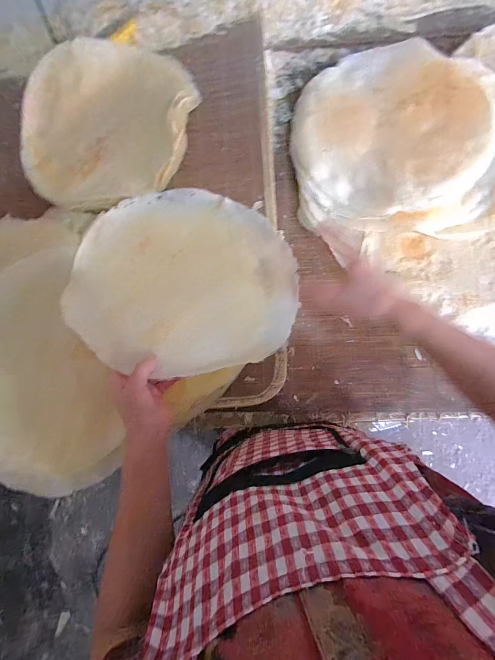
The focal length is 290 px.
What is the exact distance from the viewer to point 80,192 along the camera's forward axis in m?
0.55

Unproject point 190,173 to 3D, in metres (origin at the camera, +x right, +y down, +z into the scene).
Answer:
(-0.108, -0.296, 0.541)

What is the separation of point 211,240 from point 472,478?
54.76 inches

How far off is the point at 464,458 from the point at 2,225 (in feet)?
5.45

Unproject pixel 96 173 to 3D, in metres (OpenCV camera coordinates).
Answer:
(-0.296, -0.306, 0.561)

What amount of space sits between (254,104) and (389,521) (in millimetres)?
683

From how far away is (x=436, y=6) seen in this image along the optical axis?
0.60 meters

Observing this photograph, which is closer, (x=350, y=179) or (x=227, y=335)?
(x=227, y=335)

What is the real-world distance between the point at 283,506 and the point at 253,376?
0.23m

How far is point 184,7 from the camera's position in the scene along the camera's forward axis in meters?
0.61

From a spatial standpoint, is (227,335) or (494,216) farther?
(494,216)

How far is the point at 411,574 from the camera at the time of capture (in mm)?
172

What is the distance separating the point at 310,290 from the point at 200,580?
0.42 metres

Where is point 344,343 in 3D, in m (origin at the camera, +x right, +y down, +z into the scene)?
(0.168, 0.023, 0.492)

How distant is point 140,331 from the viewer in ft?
1.31

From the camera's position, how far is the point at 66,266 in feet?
1.67

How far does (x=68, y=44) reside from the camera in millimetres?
558

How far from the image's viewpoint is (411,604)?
15.7 cm

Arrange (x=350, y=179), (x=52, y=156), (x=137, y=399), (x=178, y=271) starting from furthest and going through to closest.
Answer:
(x=52, y=156)
(x=350, y=179)
(x=178, y=271)
(x=137, y=399)

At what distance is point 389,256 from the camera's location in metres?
0.51

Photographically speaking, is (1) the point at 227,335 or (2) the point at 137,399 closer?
(2) the point at 137,399

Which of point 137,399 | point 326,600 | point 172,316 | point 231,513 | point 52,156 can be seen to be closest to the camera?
point 326,600

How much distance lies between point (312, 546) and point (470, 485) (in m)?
1.36
